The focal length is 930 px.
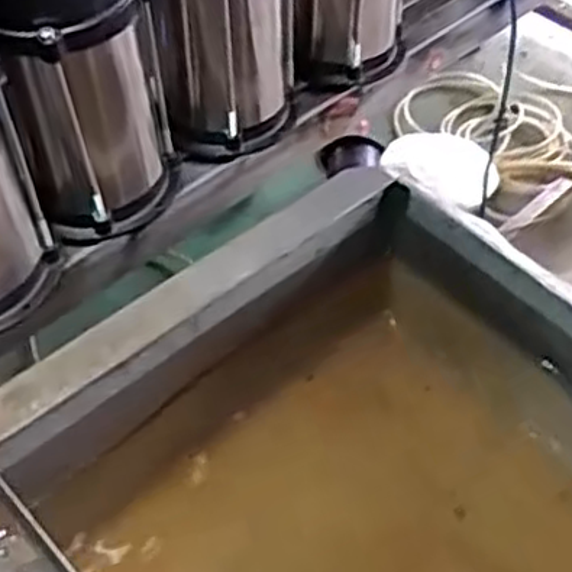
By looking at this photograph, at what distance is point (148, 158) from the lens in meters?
0.82

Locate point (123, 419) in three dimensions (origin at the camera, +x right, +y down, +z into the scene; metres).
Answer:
(-0.129, 0.106, 0.763)

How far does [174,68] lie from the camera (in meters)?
0.84

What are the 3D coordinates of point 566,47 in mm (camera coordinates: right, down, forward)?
(655, -557, 2118)

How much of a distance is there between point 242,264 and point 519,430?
29.2 cm

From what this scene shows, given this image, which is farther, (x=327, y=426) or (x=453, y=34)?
(x=453, y=34)

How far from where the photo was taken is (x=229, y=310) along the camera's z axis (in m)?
0.78

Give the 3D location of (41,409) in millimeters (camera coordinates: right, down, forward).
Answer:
(-176, 88, 693)

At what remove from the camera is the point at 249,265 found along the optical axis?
2.540 feet

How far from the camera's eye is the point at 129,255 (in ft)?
2.72

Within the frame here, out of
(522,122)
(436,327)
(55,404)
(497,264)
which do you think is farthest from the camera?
(522,122)

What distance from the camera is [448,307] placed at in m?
0.87

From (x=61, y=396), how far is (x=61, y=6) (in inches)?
10.89

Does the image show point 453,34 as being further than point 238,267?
Yes

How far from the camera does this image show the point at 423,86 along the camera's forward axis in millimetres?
1988

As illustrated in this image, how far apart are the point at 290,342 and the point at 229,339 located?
9.6 cm

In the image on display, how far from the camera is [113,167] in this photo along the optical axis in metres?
0.82

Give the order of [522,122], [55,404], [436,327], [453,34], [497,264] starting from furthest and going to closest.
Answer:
[522,122]
[453,34]
[436,327]
[497,264]
[55,404]

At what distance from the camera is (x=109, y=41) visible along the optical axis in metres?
0.66

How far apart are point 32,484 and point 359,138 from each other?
49.78 inches

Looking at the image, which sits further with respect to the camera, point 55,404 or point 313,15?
point 313,15

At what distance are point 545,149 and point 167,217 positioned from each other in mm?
1245

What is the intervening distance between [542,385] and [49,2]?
52.4 cm
